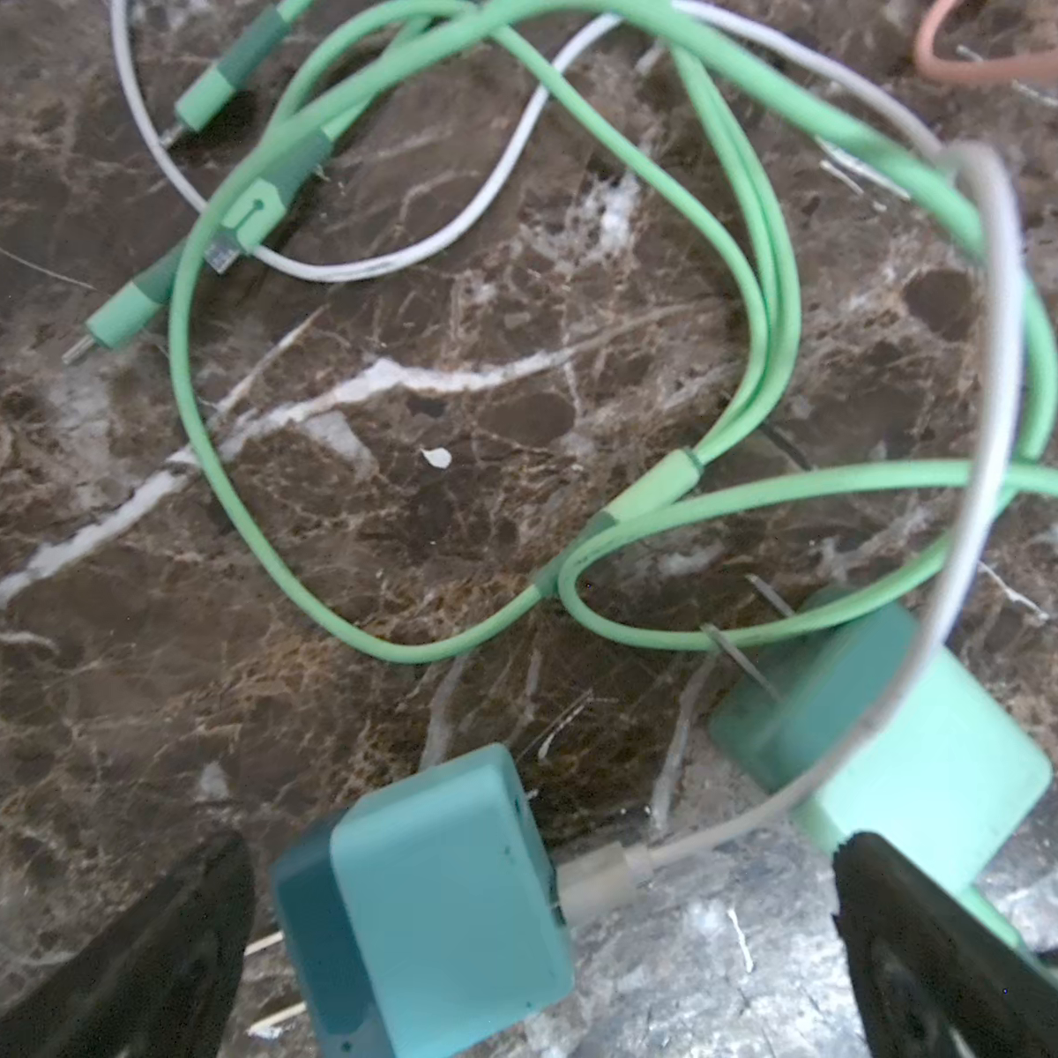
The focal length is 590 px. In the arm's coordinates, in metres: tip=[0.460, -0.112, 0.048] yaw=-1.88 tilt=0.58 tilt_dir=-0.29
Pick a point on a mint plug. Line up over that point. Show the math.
Mint plug: pixel (897, 750)
Spot straight below the gripper: (542, 830)
Error right in the image ~ 0.064 m
Error up in the image ~ 0.014 m
Image right, in the arm's axes = (cos(yaw), sin(yaw)) = (cos(-1.88), sin(-1.88)) = (-0.304, -0.953)
Image up, in the arm's axes = (-sin(yaw), cos(yaw)) = (0.953, -0.304)
Move = error right * image right + error up * image up = 0.064 * (-0.304, -0.953) + 0.014 * (0.953, -0.304) = (-0.006, -0.065) m
Target = tip + move = (0.460, -0.112) + (-0.006, -0.065) = (0.454, -0.177) m
Distance to move = sqrt((-0.006)**2 + (-0.065)**2) = 0.065 m
Lined up before the move (within 0.02 m)? 0.065 >= 0.02, so no
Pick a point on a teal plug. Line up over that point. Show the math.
Teal plug: pixel (432, 905)
Spot straight below the gripper: (542, 830)
Error right in the image ~ -0.019 m
Error up in the image ~ -0.010 m
Image right, in the arm's axes = (cos(yaw), sin(yaw)) = (cos(-1.88), sin(-1.88)) = (-0.304, -0.953)
Image up, in the arm's axes = (-sin(yaw), cos(yaw)) = (0.953, -0.304)
Move = error right * image right + error up * image up = -0.019 * (-0.304, -0.953) + (-0.010) * (0.953, -0.304) = (-0.004, 0.021) m
Target = tip + move = (0.460, -0.112) + (-0.004, 0.021) = (0.456, -0.091) m
Distance to move = sqrt((-0.004)**2 + 0.021**2) = 0.021 m
Lined up before the move (within 0.02 m)? 0.021 >= 0.02, so no
